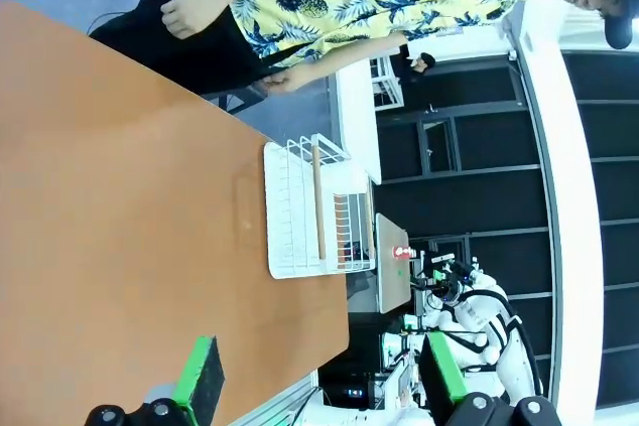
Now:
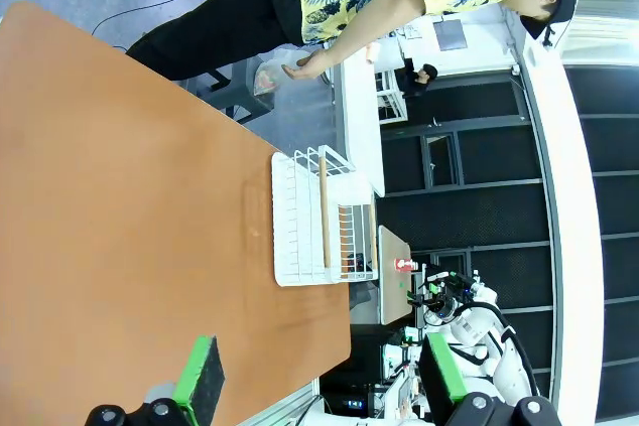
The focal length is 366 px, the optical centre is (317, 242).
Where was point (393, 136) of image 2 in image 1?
[389, 123]
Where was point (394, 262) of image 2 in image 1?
[392, 250]
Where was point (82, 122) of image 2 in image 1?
[65, 119]
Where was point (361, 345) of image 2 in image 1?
[359, 334]
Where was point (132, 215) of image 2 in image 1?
[119, 212]
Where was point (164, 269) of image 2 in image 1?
[154, 266]
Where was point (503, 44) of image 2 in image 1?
[499, 29]
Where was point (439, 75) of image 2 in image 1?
[436, 62]
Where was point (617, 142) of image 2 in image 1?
[615, 128]
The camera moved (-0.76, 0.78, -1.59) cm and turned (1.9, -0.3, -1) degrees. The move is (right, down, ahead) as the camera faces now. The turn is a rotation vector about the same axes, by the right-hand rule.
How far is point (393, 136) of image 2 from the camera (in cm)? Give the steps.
Same point in image 1: (389, 123)
Lens distortion: small
With the camera's turn undone = (389, 123) rotated by (-1.9, 0.3, 1) degrees = (392, 137)
Disparity in x = 392 - 393 = -1 px, too small to triangulate
Estimated depth ≈ 538.0 cm
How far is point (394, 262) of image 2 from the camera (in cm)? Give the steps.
Same point in image 1: (392, 250)
Lens distortion: small
With the camera's turn undone = (392, 250) rotated by (-1.9, 0.3, 1) degrees = (394, 263)
Disparity in y = 263 - 262 = 1 px, too small to triangulate
Estimated depth ≈ 241.4 cm
